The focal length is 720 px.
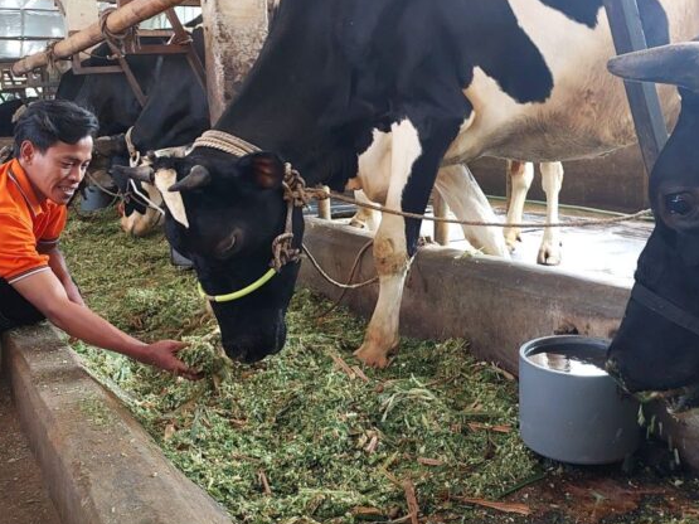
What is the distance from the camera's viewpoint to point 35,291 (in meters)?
2.58

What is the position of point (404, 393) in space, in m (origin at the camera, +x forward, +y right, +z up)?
(2.73, 0.21, -0.50)

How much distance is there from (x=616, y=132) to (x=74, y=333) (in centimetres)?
252

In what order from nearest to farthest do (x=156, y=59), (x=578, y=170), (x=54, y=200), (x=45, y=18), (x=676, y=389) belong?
(x=676, y=389), (x=54, y=200), (x=156, y=59), (x=578, y=170), (x=45, y=18)

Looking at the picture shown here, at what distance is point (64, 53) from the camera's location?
6.23 meters

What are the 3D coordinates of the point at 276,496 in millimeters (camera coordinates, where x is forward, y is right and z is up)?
(2202, -221, -714)

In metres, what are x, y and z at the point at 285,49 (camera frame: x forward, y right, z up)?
(3.17, -0.28, 0.94)

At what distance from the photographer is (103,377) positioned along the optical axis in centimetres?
295

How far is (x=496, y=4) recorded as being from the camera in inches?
123

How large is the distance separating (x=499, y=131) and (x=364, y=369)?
1280 mm

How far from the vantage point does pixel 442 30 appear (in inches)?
125

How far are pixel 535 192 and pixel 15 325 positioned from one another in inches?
320

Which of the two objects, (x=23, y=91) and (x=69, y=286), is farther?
(x=23, y=91)

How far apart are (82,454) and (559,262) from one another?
3735 millimetres

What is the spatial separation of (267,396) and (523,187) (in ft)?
10.9

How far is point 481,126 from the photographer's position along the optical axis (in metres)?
3.31

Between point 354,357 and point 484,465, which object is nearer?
point 484,465

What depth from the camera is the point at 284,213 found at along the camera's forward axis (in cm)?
292

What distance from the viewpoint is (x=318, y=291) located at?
4.35 metres

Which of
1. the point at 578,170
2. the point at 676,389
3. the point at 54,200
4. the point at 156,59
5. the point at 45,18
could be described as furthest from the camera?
the point at 45,18

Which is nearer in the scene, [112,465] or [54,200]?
[112,465]

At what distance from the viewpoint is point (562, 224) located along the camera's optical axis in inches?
102

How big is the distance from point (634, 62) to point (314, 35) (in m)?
1.98
